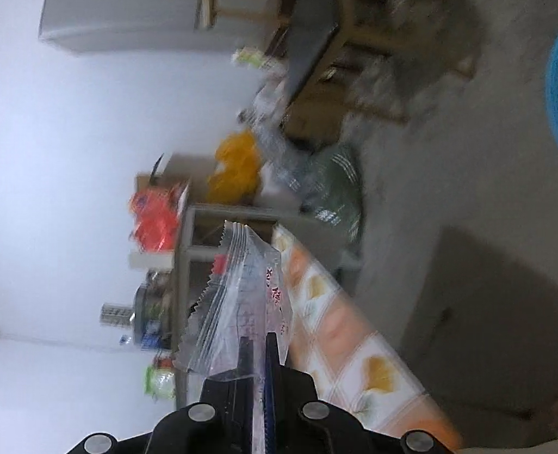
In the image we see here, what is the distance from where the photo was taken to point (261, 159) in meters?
1.93

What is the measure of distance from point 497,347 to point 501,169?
0.40 metres

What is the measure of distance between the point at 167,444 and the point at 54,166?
2.63 m

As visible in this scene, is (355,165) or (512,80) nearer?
(512,80)

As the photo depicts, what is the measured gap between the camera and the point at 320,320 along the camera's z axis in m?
0.42

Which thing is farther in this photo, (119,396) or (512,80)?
(119,396)

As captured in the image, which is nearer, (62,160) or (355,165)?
(355,165)

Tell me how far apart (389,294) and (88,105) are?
221.5 cm

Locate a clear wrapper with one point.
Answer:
(245,298)

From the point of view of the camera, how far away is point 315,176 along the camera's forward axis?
1.36 m

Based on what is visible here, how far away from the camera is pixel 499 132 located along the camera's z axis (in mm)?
642

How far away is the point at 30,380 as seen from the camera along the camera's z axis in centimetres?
203.1

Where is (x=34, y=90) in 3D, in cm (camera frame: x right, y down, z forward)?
(-173.4, -106.4, 181.2)

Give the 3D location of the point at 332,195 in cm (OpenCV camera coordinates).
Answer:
(21.3, -12.9, 133.2)

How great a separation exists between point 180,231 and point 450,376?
1053mm

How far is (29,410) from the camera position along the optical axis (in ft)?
5.75

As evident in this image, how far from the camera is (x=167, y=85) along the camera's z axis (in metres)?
2.07

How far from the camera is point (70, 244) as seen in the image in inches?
90.11
